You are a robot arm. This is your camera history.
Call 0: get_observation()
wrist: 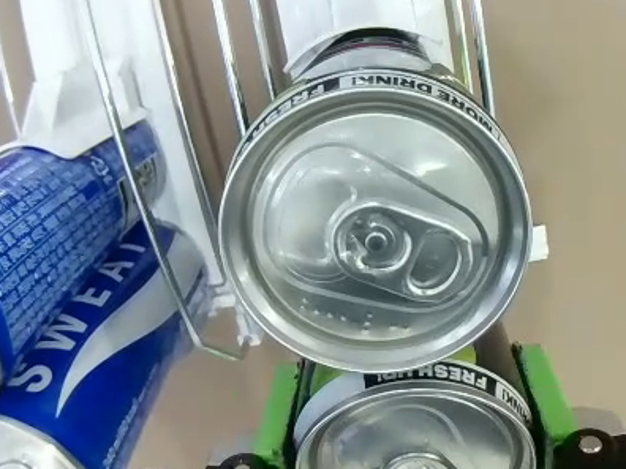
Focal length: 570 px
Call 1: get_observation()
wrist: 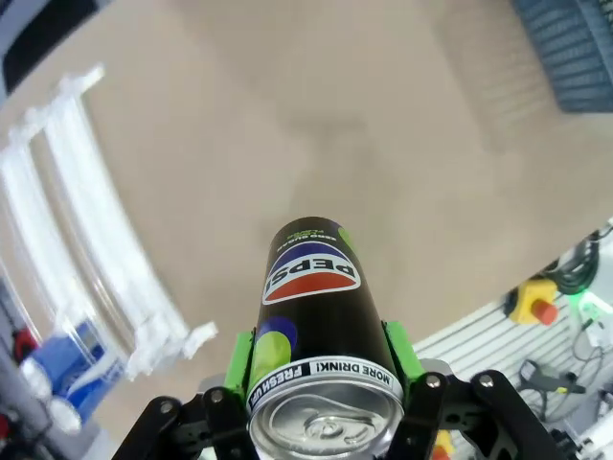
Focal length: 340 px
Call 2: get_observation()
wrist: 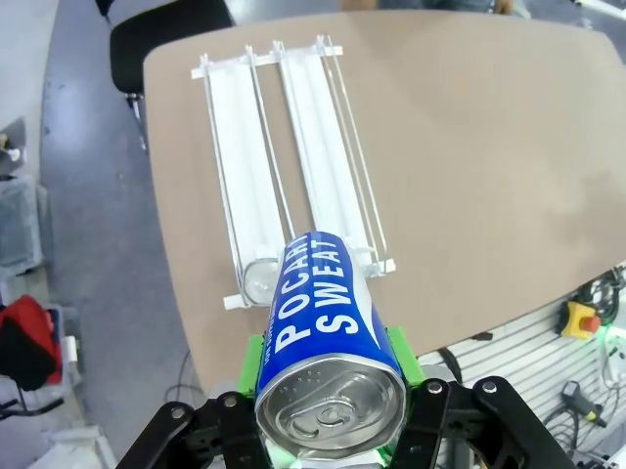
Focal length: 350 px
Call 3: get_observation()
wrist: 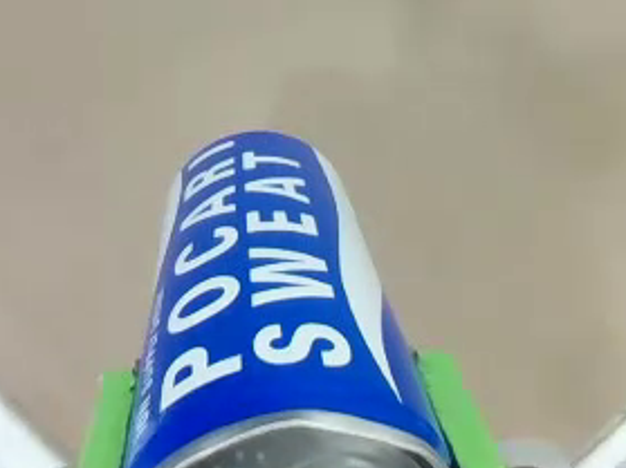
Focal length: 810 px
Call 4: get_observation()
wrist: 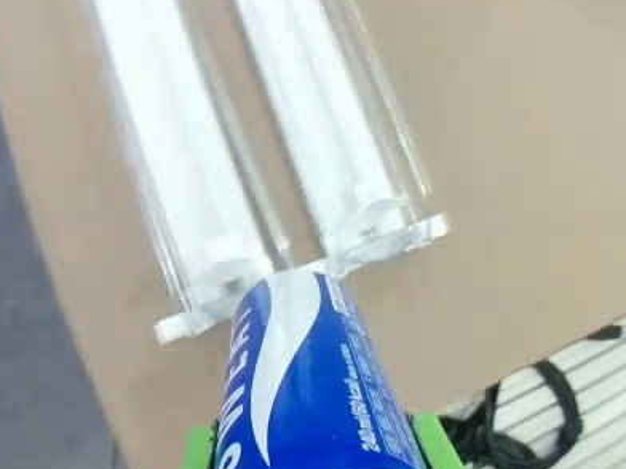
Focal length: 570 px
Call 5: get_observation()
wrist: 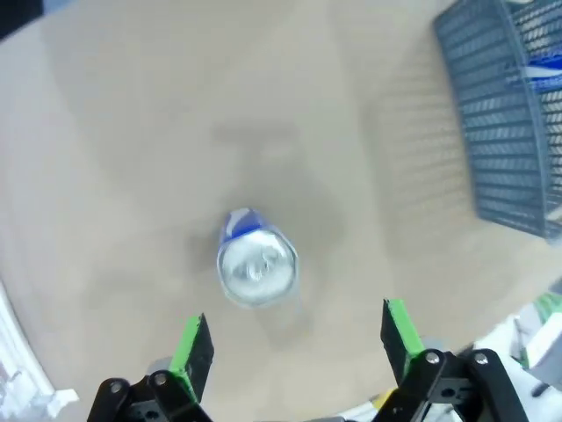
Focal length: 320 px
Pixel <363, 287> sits 35.5 cm from the camera.
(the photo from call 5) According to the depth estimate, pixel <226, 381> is 34.1 cm from the camera.
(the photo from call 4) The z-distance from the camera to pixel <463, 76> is 49.5 cm.
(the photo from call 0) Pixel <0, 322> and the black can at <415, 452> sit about 10.4 cm from each other.
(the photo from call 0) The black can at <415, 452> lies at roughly 11.7 cm from the camera.
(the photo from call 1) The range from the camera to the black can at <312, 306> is 12.5 cm.
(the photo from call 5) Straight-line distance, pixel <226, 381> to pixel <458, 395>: 30.8 cm.
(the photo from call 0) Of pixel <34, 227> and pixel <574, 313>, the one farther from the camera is pixel <574, 313>.
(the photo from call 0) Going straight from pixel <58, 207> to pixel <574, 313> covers 23.5 cm.
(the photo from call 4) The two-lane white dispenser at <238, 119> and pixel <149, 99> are 7.7 cm apart.
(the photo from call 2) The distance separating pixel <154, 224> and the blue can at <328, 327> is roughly 144.2 cm.
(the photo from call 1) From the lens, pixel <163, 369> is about 43.8 cm away.
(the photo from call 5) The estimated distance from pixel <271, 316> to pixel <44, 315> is 27.2 cm.
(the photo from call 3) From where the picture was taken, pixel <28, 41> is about 41.0 cm away.
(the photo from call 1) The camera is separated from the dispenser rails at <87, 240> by 38.7 cm.
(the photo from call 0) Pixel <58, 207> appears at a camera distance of 16.1 cm.
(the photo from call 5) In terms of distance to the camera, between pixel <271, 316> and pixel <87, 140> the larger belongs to pixel <271, 316>.
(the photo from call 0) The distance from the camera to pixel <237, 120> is 23.8 cm.
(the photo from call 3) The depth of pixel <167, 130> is 41.3 cm.
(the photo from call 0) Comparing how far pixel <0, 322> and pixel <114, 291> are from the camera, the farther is pixel <114, 291>.
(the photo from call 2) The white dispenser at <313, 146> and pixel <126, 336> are 126.3 cm apart.
